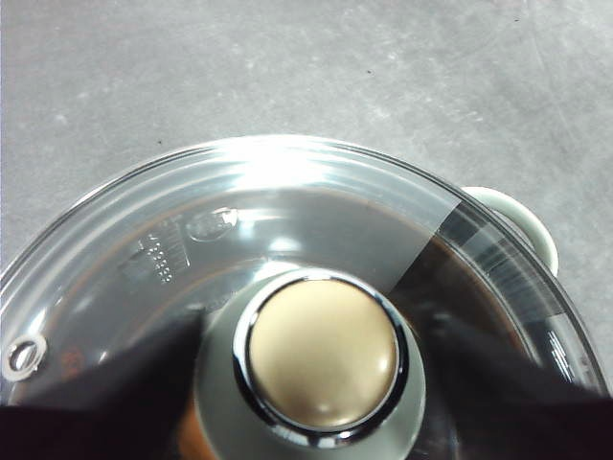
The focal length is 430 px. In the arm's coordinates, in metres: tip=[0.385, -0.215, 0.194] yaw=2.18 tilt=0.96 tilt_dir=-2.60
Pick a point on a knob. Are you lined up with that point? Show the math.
Knob: at (321, 355)
Going straight down, the gripper lands at: (313, 318)
Error right in the picture ≈ 0.000 m
Error up in the picture ≈ -0.017 m
Picture right, in the arm's axes = (cos(yaw), sin(yaw)) = (cos(2.18), sin(2.18)) = (-0.572, 0.820)
Picture up, in the arm's axes = (-sin(yaw), cos(yaw)) = (-0.820, -0.572)
Move = error right × picture right + error up × picture up = 0.000 × (-0.572, 0.820) + (-0.017) × (-0.820, -0.572) = (0.014, 0.010) m
Goal = tip + move = (0.385, -0.215) + (0.014, 0.010) = (0.399, -0.205) m
Distance to move = √(0.014² + 0.010²) = 0.017 m
Lined up (within 0.02 m)? 0.017 < 0.02, so yes
